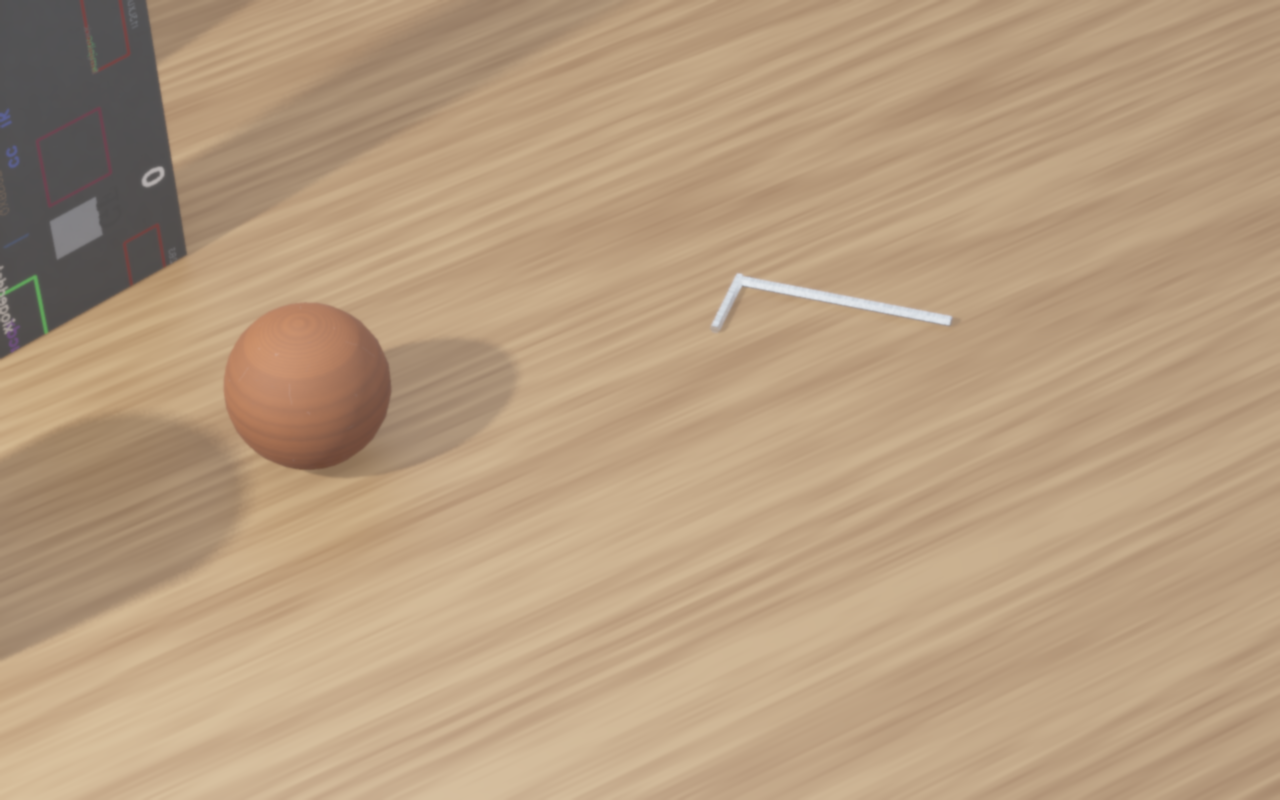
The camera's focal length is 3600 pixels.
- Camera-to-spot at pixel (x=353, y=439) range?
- roughly 1.21 m
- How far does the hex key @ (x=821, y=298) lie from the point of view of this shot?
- roughly 1.28 m
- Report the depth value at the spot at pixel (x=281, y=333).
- roughly 1.20 m
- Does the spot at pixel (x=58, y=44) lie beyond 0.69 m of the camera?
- yep
